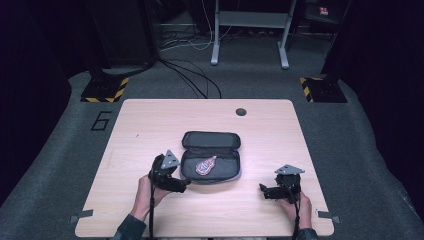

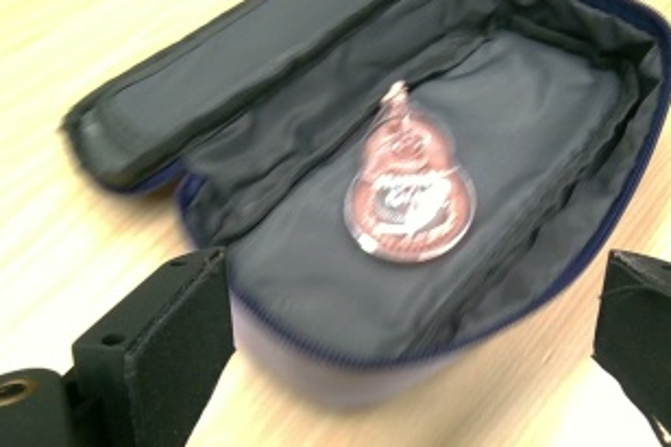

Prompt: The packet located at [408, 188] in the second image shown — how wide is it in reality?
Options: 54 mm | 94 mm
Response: 54 mm

